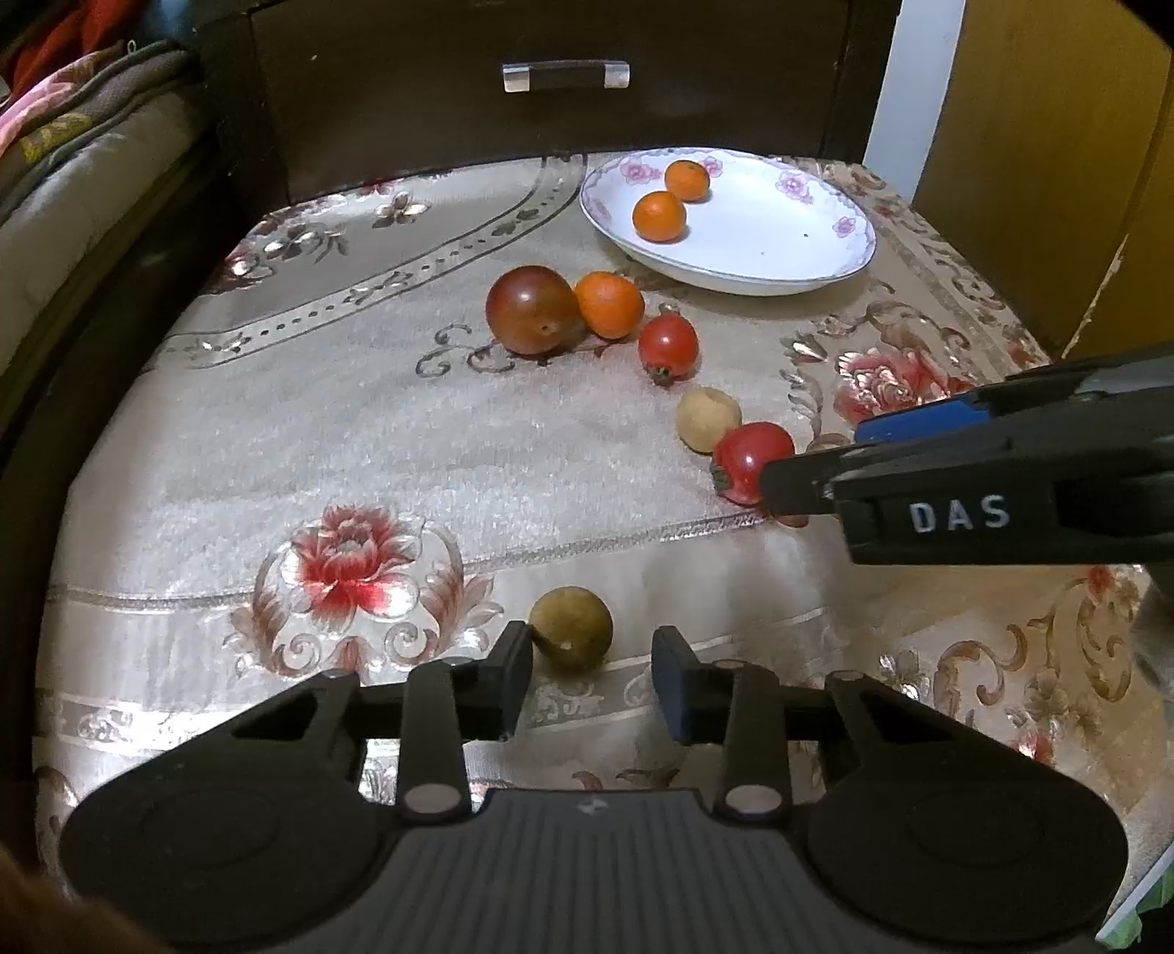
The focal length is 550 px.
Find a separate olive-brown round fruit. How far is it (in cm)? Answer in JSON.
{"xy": [571, 628], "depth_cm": 15.2}
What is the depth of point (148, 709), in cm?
14.3
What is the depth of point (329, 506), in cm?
20.1
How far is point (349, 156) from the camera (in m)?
0.323
